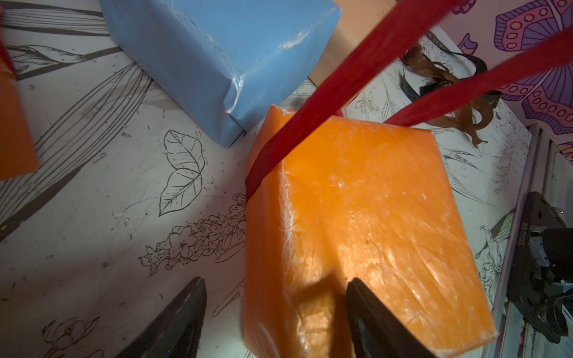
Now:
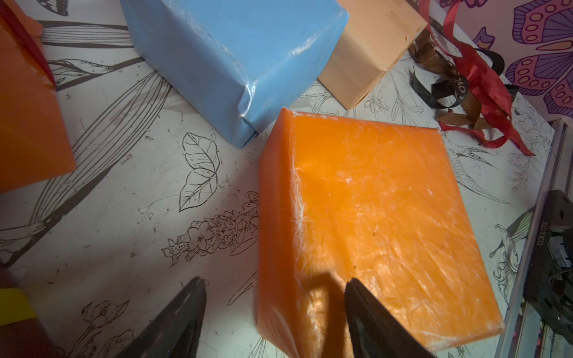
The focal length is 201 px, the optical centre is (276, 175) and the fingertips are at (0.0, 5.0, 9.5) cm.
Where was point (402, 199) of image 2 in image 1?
[396, 204]
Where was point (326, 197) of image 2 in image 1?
[317, 203]
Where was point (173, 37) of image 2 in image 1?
[153, 23]
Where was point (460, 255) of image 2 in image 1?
[454, 262]
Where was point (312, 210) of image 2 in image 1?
[302, 218]
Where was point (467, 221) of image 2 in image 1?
[460, 226]
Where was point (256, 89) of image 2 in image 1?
[244, 84]
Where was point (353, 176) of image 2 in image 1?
[346, 180]
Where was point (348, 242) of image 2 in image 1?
[340, 251]
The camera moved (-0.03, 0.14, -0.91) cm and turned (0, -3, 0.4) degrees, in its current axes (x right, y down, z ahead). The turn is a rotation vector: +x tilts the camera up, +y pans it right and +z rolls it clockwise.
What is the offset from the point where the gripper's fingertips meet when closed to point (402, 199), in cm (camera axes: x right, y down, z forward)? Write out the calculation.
Match in image 1: (396, 204)
Lens distortion: small
Corrected for the turn = (396, 204) rotated by (0, 3, -0.4) degrees = (411, 204)
Shift in x = 411 − 402 = 9 px, too small to triangulate
Estimated depth ≈ 12.7 cm
Right of the camera = (x − centre x) × depth / focal length = (402 − 276) × 12.7 / 201 = 8.0 cm
Down from the camera = (y − centre y) × depth / focal length = (199 − 175) × 12.7 / 201 = 1.5 cm
Offset = (right, down, depth) − fingertips = (8.0, 1.5, 12.7) − (0.0, 5.0, 9.5) = (8.0, -3.5, 3.2) cm
Between the fingers? no
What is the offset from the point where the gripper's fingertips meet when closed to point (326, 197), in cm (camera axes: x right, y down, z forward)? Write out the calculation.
Match in image 1: (317, 203)
Lens distortion: small
Corrected for the turn = (317, 203) rotated by (0, 3, -0.4) degrees = (328, 203)
Shift in y = 203 − 197 = 6 px, too small to triangulate
Estimated depth ≈ 11.3 cm
Right of the camera = (x − centre x) × depth / focal length = (326 − 276) × 11.3 / 201 = 2.8 cm
Down from the camera = (y − centre y) × depth / focal length = (197 − 175) × 11.3 / 201 = 1.2 cm
Offset = (right, down, depth) − fingertips = (2.8, 1.2, 11.3) − (0.0, 5.0, 9.5) = (2.8, -3.8, 1.8) cm
Between the fingers? no
